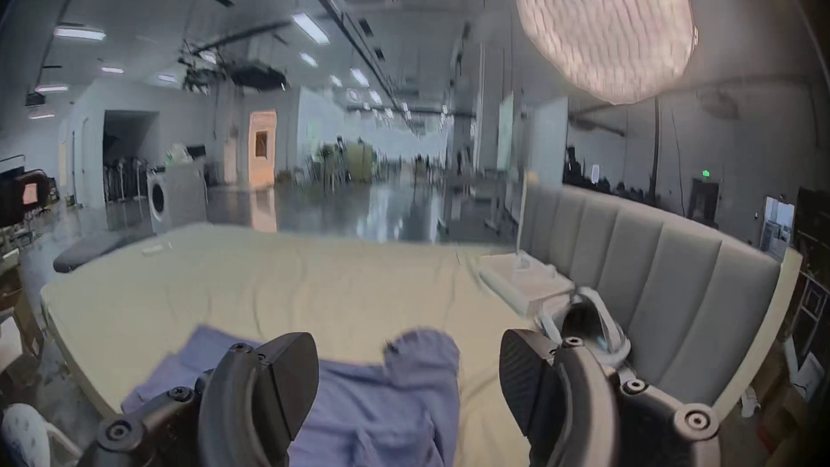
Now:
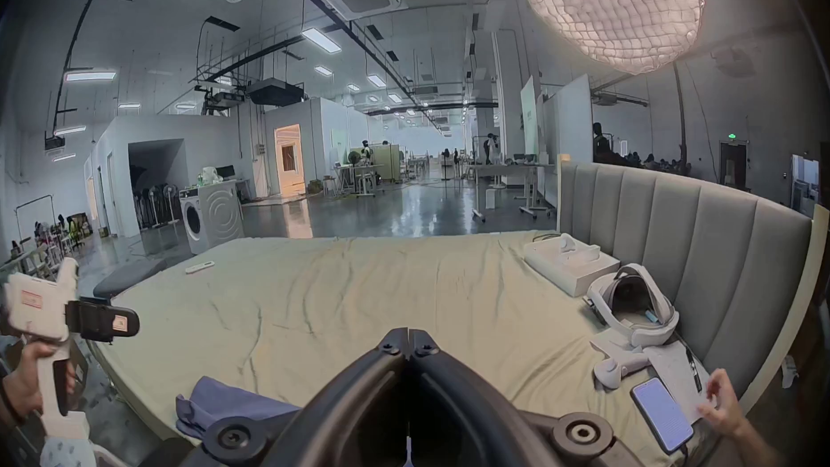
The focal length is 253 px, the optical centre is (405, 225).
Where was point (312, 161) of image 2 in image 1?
[284, 151]
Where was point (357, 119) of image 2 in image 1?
[334, 113]
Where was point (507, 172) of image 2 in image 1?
[476, 184]
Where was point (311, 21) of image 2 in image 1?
[304, 7]
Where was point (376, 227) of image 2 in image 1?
[341, 225]
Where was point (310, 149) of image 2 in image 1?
[283, 138]
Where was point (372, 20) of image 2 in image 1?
[365, 15]
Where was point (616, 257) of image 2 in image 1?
[572, 279]
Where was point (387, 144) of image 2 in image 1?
[361, 142]
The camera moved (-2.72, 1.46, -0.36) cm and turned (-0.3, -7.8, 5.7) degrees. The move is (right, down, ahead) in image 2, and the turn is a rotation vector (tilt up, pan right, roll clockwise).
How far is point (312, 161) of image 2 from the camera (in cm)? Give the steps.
Same point in image 1: (284, 151)
Lens distortion: too large to triangulate
Depth by eye ≈ 700.2 cm
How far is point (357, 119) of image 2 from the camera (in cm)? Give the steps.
Same point in image 1: (334, 113)
Lens distortion: too large to triangulate
Depth by eye ≈ 734.7 cm
